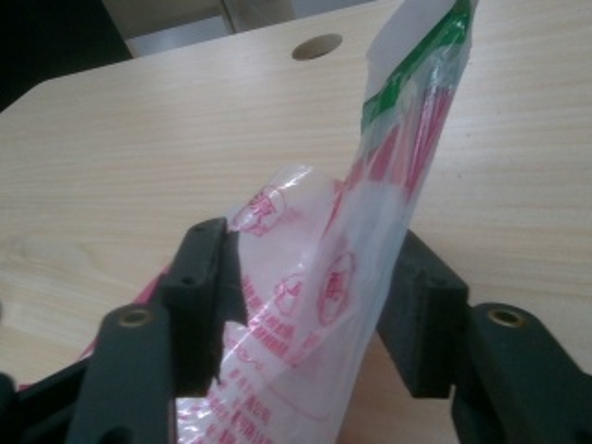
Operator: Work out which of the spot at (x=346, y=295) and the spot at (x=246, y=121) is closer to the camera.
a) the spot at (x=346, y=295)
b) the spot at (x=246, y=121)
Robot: a)
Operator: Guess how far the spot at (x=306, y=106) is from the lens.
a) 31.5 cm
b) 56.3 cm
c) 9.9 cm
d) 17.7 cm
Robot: a)
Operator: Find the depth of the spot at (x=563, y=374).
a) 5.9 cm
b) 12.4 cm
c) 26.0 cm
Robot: a)
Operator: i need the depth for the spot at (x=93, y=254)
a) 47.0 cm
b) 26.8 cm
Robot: b)
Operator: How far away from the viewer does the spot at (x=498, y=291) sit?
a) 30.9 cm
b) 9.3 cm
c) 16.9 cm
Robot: c)
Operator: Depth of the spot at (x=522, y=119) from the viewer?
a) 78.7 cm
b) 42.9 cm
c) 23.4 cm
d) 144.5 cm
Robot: c)
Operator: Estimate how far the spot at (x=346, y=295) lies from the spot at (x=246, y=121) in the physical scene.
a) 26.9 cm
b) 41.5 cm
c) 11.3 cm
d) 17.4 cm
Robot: a)
